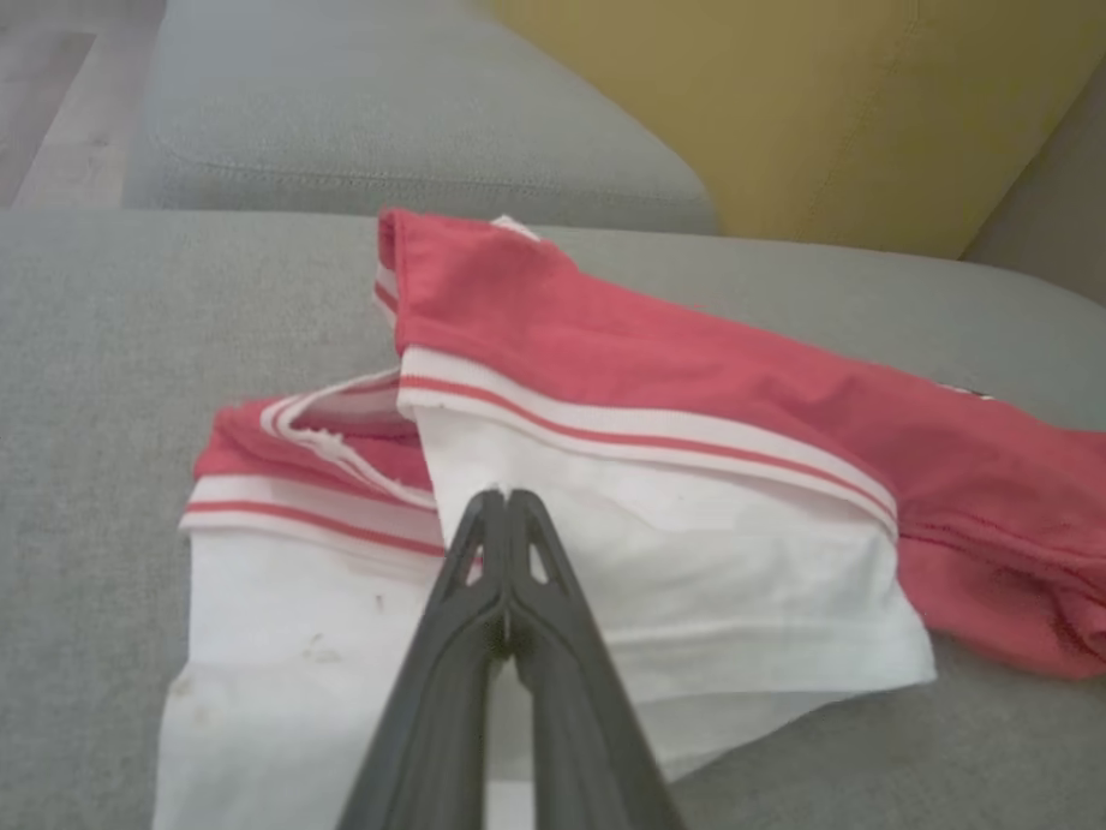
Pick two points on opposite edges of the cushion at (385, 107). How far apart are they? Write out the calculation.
Physical size ≈ 50.5 cm
Edges: (145, 96), (632, 119)
Size in the image = √((632 − 145)² + (119 − 96)²) = 488 px
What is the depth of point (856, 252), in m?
0.44
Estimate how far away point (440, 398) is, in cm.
14.5
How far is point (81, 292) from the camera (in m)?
0.23
